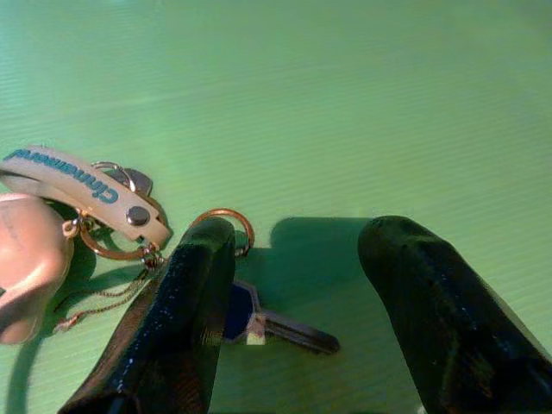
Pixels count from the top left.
Input: Quick one: point <27, 387> or point <212, 108>, which is farther out from the camera?
Output: Point <212, 108>.
Input: Depth estimate for the blue-headed key, please. No need to be exact. Write numbers in words. Not visible? Then just say "absent".
Output: One hundred ten millimetres.
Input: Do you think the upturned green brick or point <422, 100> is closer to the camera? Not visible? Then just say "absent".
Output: absent
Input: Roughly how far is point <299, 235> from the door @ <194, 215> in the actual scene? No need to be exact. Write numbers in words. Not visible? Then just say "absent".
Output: absent
